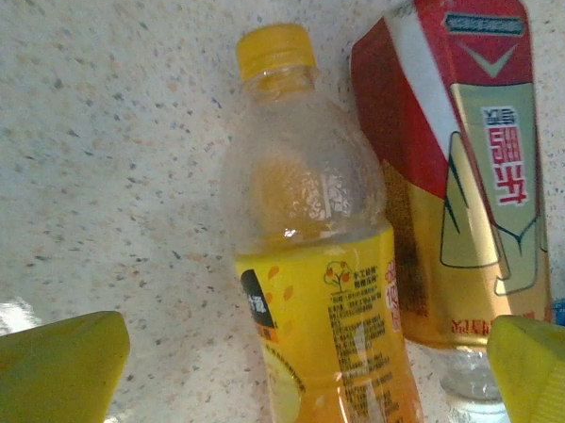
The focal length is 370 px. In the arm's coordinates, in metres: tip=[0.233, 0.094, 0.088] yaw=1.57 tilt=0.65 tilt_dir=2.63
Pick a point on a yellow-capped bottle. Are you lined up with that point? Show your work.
Yellow-capped bottle: pixel (316, 284)
Going straight down, the gripper lands at: (277, 309)
Error right in the picture: about 0.011 m
Error up in the picture: about 0.009 m
Picture right, in the arm's axes = (cos(yaw), sin(yaw)) = (cos(1.57), sin(1.57)) = (0.001, 1.000)
Picture up, in the arm's axes = (-sin(yaw), cos(yaw)) = (-1.000, 0.001)
Move = error right * picture right + error up * picture up = 0.011 * (0.001, 1.000) + 0.009 * (-1.000, 0.001) = (-0.009, 0.011) m
Target = tip + move = (0.233, 0.094) + (-0.009, 0.011) = (0.224, 0.105) m
Distance to move = sqrt((-0.009)^2 + 0.011^2) = 0.014 m
Lined up (within 0.02 m)? 0.014 < 0.02, so yes
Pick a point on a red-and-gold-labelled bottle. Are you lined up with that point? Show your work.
Red-and-gold-labelled bottle: pixel (462, 180)
Going straight down, the gripper lands at: (277, 309)
Error right in the picture: about 0.067 m
Error up in the picture: about 0.044 m
Picture right, in the arm's axes = (cos(yaw), sin(yaw)) = (cos(1.57), sin(1.57)) = (0.001, 1.000)
Picture up, in the arm's axes = (-sin(yaw), cos(yaw)) = (-1.000, 0.001)
Move = error right * picture right + error up * picture up = 0.067 * (0.001, 1.000) + 0.044 * (-1.000, 0.001) = (-0.044, 0.067) m
Target = tip + move = (0.233, 0.094) + (-0.044, 0.067) = (0.189, 0.161) m
Distance to move = sqrt((-0.044)^2 + 0.067^2) = 0.080 m
Lined up (within 0.02 m)? 0.080 >= 0.02, so no
